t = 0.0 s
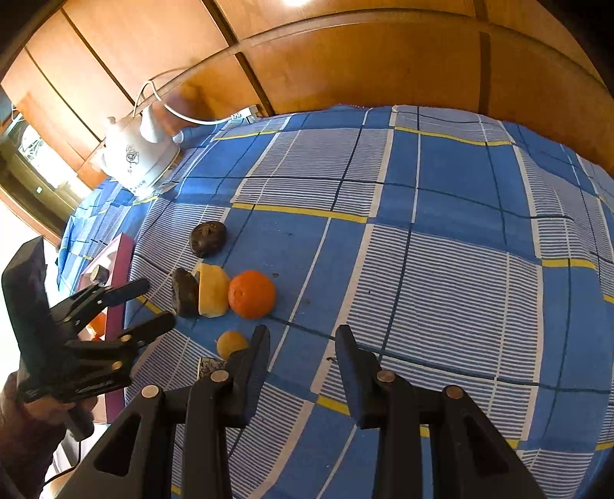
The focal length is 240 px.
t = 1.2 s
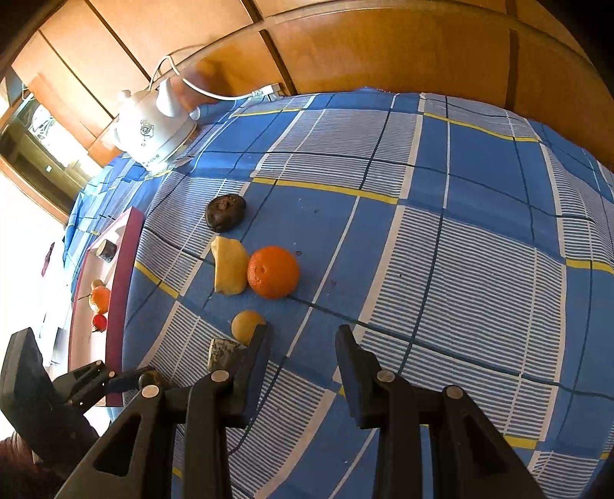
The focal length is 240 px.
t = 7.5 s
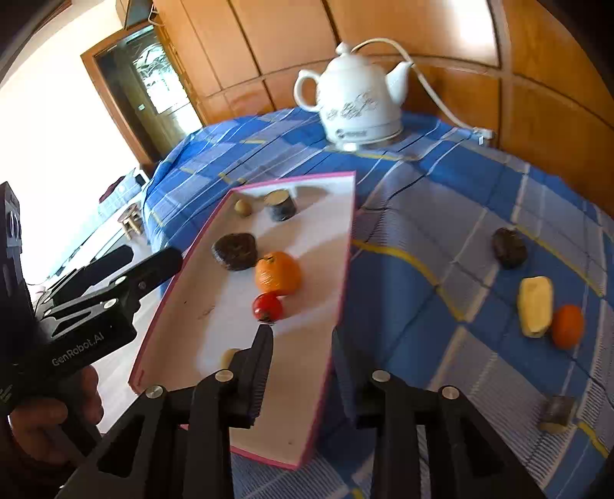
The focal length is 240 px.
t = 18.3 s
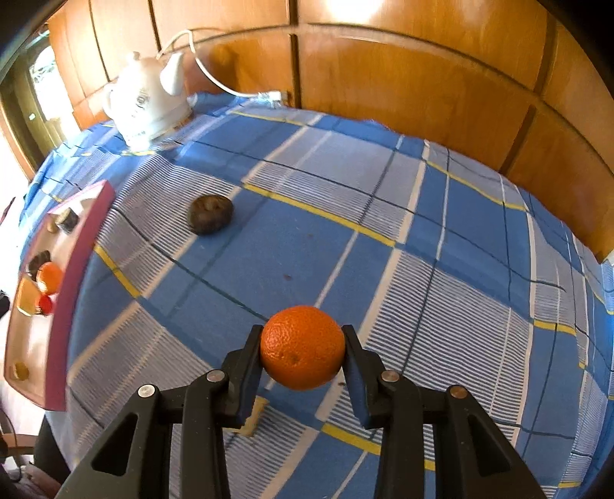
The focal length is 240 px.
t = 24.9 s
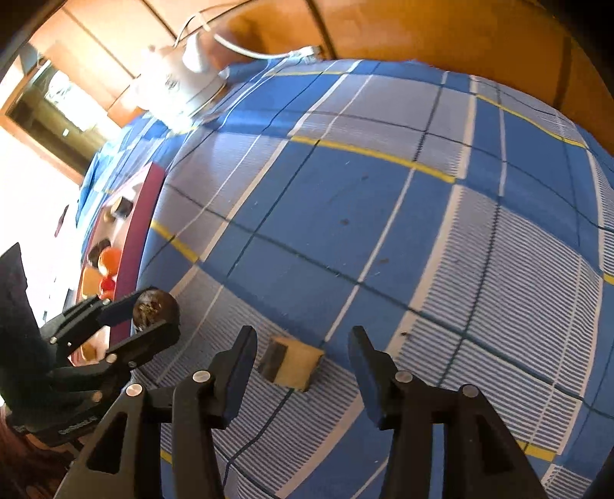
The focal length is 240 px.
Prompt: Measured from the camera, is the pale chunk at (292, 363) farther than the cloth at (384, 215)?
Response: no

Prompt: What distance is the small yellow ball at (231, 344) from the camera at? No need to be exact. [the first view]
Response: about 0.17m

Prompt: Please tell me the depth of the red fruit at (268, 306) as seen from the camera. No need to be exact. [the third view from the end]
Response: about 0.19m

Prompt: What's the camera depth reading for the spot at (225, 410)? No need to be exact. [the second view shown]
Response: about 0.06m

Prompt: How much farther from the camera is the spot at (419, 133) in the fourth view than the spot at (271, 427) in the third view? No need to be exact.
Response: 0.16m

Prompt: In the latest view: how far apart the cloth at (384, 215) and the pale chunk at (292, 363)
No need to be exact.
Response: about 0.12m

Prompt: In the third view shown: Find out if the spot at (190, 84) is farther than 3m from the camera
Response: no

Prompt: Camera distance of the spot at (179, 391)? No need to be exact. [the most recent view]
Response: about 0.06m

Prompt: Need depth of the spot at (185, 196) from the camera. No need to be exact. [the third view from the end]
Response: about 0.46m

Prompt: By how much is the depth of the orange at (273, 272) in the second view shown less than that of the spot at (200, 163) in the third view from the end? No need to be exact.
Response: 0.44m

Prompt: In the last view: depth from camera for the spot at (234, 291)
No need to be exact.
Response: about 0.18m

